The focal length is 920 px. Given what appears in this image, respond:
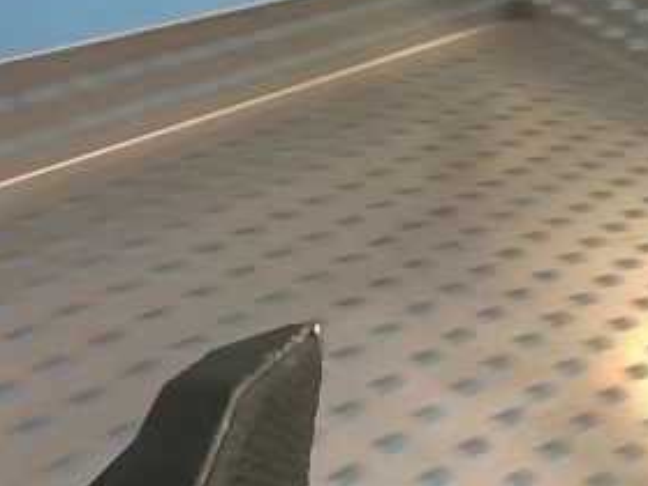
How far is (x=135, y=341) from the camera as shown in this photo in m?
0.246

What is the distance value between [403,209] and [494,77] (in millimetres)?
117

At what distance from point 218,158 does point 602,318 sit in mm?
141

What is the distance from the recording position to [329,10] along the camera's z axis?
1.233 ft

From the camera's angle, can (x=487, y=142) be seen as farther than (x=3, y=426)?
Yes

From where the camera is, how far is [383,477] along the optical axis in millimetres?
213

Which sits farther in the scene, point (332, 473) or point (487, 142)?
point (487, 142)

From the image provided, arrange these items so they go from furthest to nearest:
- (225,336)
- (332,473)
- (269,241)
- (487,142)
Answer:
(487,142)
(269,241)
(225,336)
(332,473)

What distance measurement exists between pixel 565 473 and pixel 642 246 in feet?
0.370

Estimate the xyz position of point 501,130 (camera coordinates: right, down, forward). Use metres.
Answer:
(0.071, -0.045, 0.355)

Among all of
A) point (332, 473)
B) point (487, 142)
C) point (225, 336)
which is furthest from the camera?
point (487, 142)

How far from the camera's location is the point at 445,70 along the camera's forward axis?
1.296 feet

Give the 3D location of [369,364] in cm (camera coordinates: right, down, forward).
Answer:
(1.3, 3.2, 24.4)

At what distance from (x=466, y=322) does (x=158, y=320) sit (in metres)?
0.085

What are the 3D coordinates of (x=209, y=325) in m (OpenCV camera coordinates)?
(-0.030, 0.022, 0.253)

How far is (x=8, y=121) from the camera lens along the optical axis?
11.82 inches

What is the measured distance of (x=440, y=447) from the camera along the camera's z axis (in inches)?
8.69

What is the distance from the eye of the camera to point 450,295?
0.886 ft

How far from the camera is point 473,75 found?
1.289ft

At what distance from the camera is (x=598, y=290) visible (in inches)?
10.88

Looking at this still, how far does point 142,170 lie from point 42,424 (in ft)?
0.371

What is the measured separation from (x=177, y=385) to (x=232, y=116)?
0.269 m
